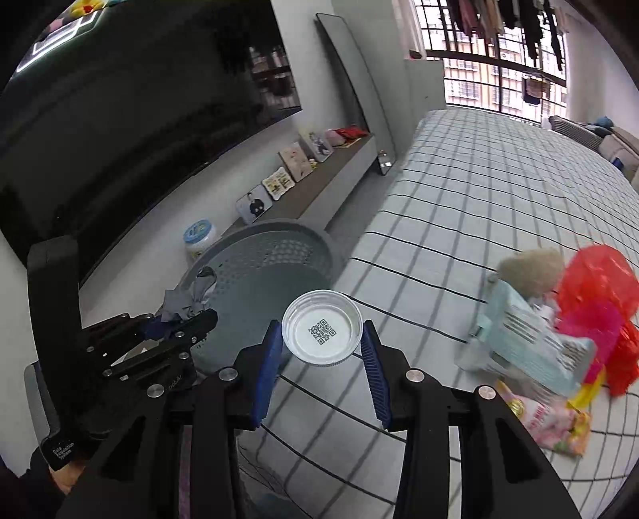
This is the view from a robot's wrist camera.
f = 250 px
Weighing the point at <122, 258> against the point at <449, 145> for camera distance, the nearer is the point at <449, 145>.
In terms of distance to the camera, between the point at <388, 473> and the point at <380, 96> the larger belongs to the point at <380, 96>.
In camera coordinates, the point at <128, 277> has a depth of 66.9 centimetres.
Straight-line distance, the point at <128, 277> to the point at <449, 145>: 103.5 centimetres.
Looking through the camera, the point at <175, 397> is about 6.5 centimetres away.
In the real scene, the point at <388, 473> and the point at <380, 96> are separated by 233.5 centimetres, point to point.
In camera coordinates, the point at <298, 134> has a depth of 128.8 centimetres.
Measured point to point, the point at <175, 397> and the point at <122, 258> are 85.7 centimetres apart.
